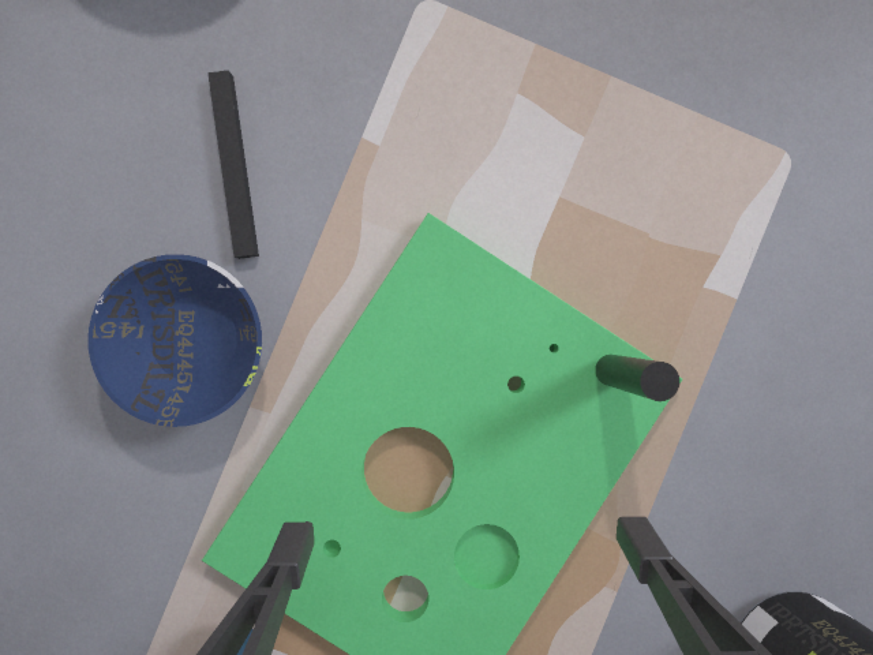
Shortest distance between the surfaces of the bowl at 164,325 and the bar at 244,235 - 1.5 centimeters
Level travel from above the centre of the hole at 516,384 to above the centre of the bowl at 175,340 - 16.3 centimeters
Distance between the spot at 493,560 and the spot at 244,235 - 20.6 centimeters
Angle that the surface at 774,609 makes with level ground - 90°
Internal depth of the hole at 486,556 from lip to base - 0.6 centimeters
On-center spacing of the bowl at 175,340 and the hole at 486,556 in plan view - 18.2 centimeters
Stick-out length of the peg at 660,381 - 5.6 centimeters
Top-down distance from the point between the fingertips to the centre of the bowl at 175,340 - 14.1 centimeters
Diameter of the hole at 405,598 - 2.3 centimeters
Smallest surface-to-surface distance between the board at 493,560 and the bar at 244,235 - 6.1 centimeters
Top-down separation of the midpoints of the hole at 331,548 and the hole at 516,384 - 12.2 centimeters
